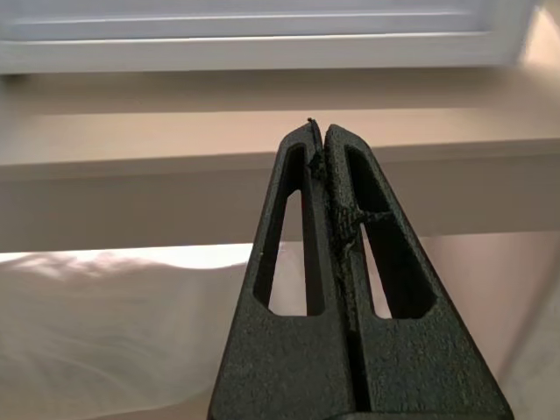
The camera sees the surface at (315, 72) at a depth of 40.6 cm.
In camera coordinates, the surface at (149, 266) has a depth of 62.7 cm.
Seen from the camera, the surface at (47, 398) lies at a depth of 77.0 cm.
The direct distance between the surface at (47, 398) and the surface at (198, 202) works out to 51.7 cm.
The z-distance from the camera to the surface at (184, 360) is 72.5 cm.
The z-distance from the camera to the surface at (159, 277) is 63.7 cm.
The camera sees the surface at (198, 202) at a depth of 39.3 cm.
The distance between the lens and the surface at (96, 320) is 69.4 cm.
